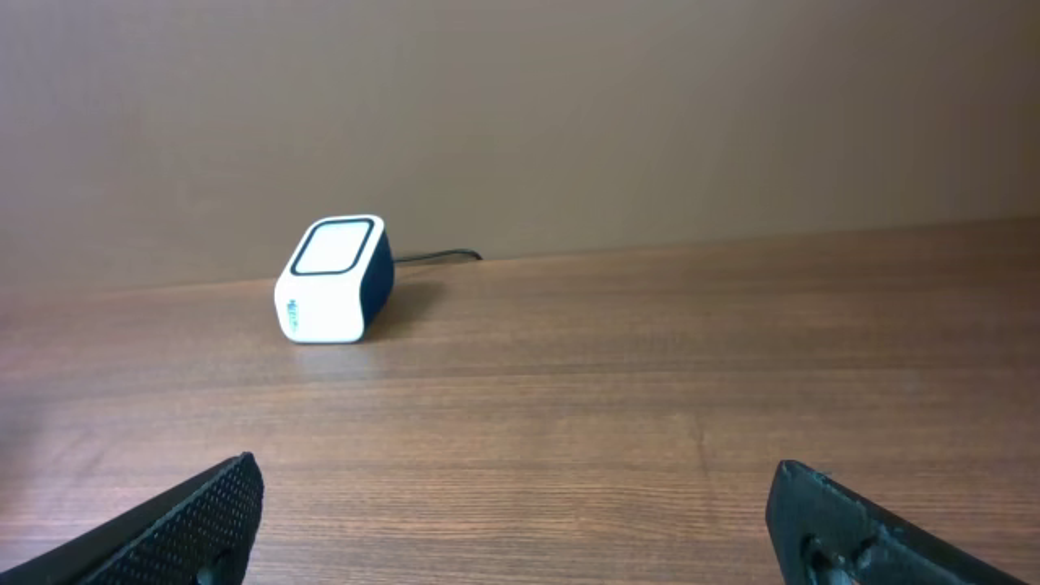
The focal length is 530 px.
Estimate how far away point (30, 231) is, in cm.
66.6
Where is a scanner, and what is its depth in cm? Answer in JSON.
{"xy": [333, 278], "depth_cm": 48.5}
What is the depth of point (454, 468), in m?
0.34
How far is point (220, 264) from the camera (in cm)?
66.7
